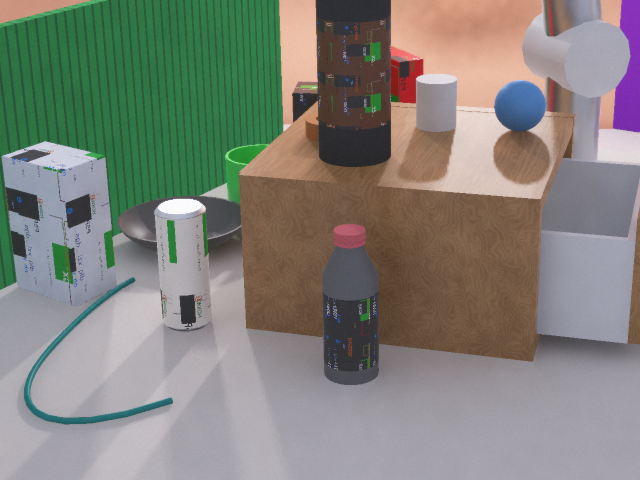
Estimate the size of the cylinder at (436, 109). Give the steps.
Physical span ≈ 6.4 cm
Opposite edges: (436, 74), (436, 131)
Span in the image = 131 - 74 = 57 px
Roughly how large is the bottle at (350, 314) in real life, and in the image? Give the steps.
Physical span ≈ 15.7 cm
Opposite edges: (350, 224), (350, 384)
Span in the image = 384 - 224 = 160 px
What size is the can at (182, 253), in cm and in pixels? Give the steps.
Physical span ≈ 14.0 cm
Opposite edges: (179, 199), (187, 330)
Span in the image = √((187 - 179)² + (330 - 199)²) = 131 px
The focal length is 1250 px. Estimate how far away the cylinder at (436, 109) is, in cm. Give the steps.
Depth = focal length · physical span / span in the image = 1250 · 6.4 / 57 = 140.4 cm
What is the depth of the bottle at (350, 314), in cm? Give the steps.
Depth = focal length · physical span / span in the image = 1250 · 15.7 / 160 = 122.7 cm
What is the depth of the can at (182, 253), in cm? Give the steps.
Depth = focal length · physical span / span in the image = 1250 · 14.0 / 131 = 133.6 cm
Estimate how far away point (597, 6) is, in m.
1.576
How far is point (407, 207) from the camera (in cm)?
123.3
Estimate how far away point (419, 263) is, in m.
1.251
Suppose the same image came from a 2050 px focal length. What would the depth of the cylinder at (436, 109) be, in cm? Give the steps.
Depth = focal length · physical span / span in the image = 2050 · 6.4 / 57 = 230.2 cm
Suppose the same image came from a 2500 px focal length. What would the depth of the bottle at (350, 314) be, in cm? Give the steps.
Depth = focal length · physical span / span in the image = 2500 · 15.7 / 160 = 245.3 cm
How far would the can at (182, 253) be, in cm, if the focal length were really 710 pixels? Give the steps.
Depth = focal length · physical span / span in the image = 710 · 14.0 / 131 = 75.9 cm
